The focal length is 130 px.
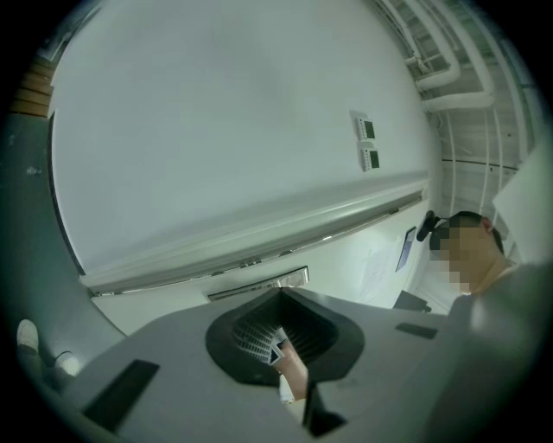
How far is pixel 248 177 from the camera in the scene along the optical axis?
32.4 cm

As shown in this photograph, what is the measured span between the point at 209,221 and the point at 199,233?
0.147 feet

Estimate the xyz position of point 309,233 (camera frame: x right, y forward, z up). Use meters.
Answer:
(0.098, 0.397, -0.031)

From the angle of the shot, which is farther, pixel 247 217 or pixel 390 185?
pixel 390 185

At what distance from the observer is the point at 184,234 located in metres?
0.315

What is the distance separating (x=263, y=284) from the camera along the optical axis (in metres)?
0.377

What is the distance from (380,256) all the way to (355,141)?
54.4 centimetres

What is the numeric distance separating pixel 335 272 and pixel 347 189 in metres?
0.319

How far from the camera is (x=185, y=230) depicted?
0.313m

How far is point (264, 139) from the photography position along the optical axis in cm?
30.7

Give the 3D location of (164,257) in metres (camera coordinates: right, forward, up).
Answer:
(-0.337, 0.306, -0.102)

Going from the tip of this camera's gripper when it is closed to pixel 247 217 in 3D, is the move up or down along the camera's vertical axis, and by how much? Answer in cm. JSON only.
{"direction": "up", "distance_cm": 6.9}

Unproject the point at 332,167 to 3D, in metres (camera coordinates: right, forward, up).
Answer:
(0.170, 0.375, 0.176)

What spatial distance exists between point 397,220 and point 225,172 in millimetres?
766

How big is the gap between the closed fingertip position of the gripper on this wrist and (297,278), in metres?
0.328

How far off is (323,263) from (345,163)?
13.82 inches

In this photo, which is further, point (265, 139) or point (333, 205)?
point (333, 205)

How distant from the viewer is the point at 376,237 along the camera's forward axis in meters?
0.491

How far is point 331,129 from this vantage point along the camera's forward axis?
341 millimetres

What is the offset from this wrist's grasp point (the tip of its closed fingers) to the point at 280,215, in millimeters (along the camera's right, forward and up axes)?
(-2, 256, 76)

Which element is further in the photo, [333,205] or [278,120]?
[333,205]

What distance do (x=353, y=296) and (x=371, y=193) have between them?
0.518 m

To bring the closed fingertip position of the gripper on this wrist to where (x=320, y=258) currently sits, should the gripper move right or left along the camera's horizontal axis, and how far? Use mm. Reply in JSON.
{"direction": "right", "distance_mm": 133}

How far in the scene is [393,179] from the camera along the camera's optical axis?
0.462 m

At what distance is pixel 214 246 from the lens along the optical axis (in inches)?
13.10
